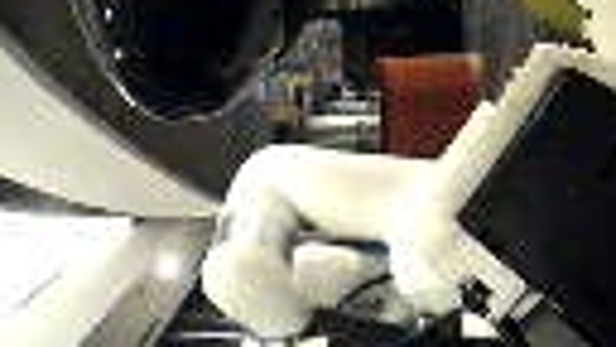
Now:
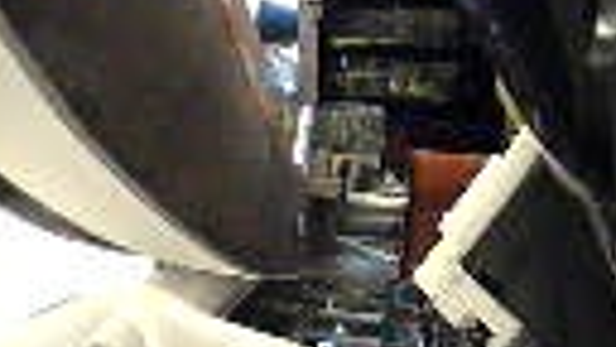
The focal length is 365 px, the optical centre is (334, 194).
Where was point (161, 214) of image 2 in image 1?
[139, 161]
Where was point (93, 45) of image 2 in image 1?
out of view
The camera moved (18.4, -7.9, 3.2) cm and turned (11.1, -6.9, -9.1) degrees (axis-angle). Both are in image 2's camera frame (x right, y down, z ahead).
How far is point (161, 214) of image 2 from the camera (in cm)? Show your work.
Match in image 1: (139, 161)
Lens distortion: too large to triangulate
Estimated depth ~ 222.6 cm
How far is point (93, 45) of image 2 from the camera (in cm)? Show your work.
Match in image 1: out of view, so can't triangulate
Estimated depth ~ 147.2 cm
